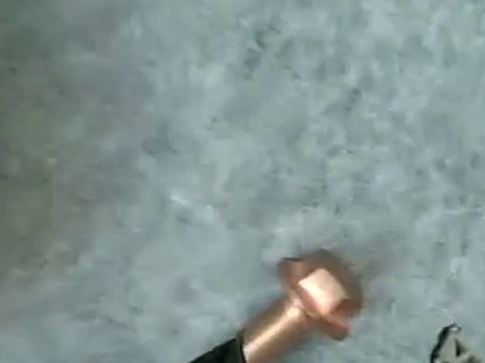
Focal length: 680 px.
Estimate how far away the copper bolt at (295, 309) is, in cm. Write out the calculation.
Physical span ≈ 1.6 cm
Edge pixels: (278, 265), (306, 334)
Span in the image = √((306 - 278)² + (334 - 265)²) = 74 px
Depth = focal length · physical span / span in the image = 680 · 1.6 / 74 = 14.7 cm
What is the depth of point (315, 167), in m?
0.138
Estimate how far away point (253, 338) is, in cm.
14.7
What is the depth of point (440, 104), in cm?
13.5
